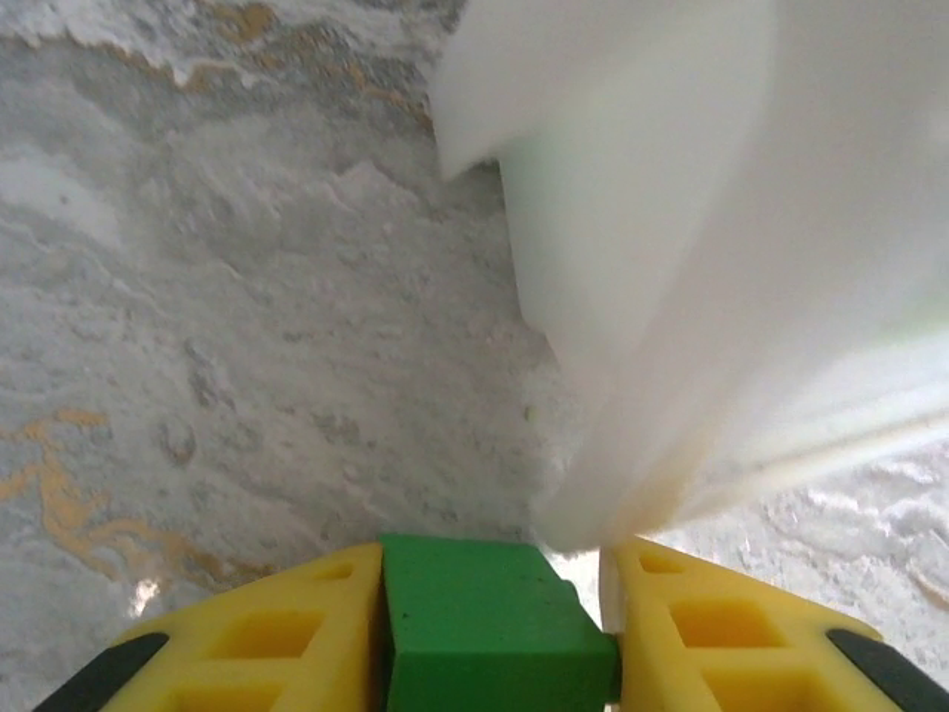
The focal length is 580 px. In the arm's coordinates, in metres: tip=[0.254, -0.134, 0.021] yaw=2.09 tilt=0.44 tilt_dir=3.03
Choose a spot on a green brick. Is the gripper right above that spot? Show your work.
Green brick: at (490, 631)
Going straight down, the gripper lands at: (489, 575)
Offset right in the picture ~ -0.005 m
Offset up in the picture ~ 0.002 m
Picture right, in the arm's axes = (cos(yaw), sin(yaw)) = (cos(2.09), sin(2.09)) = (-0.496, 0.868)
Picture up, in the arm's axes = (-sin(yaw), cos(yaw)) = (-0.868, -0.496)
Move = offset right * picture right + offset up * picture up = -0.005 * (-0.496, 0.868) + 0.002 * (-0.868, -0.496) = (0.001, -0.005) m
Target = tip + move = (0.254, -0.134) + (0.001, -0.005) = (0.255, -0.139) m
Distance to move = sqrt(0.001**2 + (-0.005)**2) = 0.005 m
Lined up (within 0.02 m)? 0.005 < 0.02, so yes
